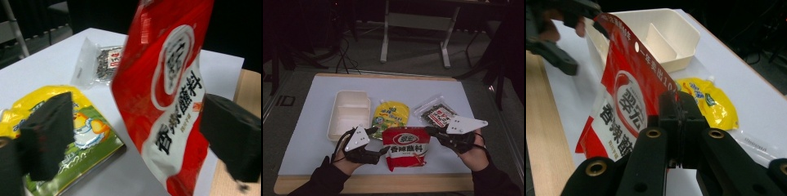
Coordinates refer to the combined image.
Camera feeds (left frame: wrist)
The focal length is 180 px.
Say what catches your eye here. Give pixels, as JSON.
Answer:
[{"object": "bag", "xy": [164, 101]}]

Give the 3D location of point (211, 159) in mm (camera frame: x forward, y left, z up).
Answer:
(244, -109, -83)

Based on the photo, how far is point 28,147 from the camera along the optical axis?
0.207 feet

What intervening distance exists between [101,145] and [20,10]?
2055 millimetres

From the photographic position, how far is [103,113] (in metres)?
0.304

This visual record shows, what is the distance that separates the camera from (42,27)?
1987 millimetres

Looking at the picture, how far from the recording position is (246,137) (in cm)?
6.8

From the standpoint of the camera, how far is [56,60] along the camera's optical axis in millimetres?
450

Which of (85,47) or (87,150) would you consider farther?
(85,47)

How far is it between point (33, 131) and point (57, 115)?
0.044 feet

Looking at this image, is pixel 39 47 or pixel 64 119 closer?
pixel 64 119

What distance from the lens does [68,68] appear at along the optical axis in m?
0.419

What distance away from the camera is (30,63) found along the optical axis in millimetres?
439

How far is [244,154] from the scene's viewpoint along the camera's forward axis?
0.227 feet

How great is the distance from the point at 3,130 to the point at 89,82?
0.567ft

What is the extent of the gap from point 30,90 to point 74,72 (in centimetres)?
9.8

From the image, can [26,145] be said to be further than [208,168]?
No

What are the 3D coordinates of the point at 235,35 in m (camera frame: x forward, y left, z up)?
(0.935, -0.538, 0.321)
